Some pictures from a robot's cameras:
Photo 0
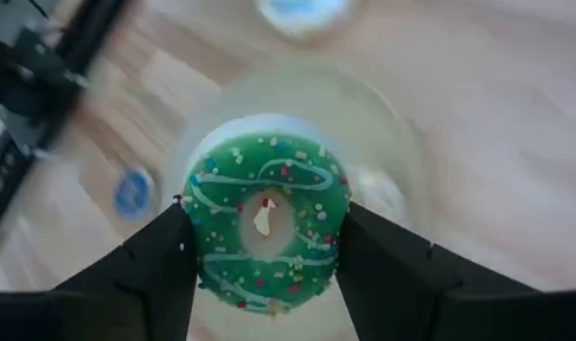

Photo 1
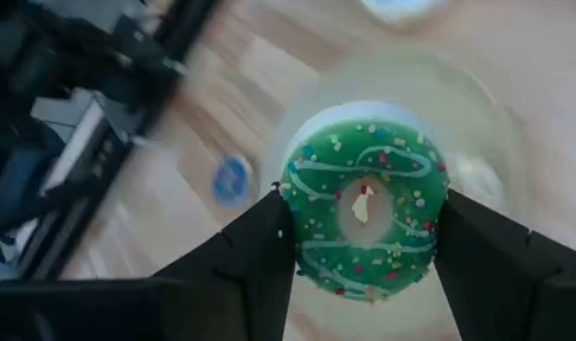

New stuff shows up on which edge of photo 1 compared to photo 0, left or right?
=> Left
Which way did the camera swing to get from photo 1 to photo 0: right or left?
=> Right
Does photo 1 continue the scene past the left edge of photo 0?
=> Yes
